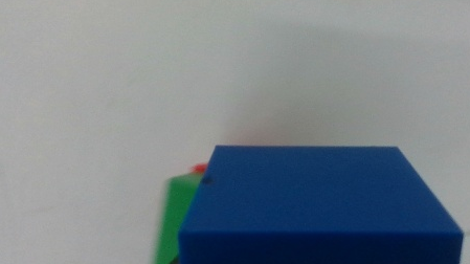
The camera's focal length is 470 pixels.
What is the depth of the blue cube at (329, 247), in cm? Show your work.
True span ≈ 5.2 cm
Endpoints: (179, 247), (461, 247)
Span in pixels = 461 - 179 = 282 px
Depth = focal length · true span / span in pixels = 470 · 5.2 / 282 = 8.7 cm
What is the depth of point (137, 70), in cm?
29.0
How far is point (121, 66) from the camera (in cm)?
29.0
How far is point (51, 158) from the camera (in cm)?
29.2
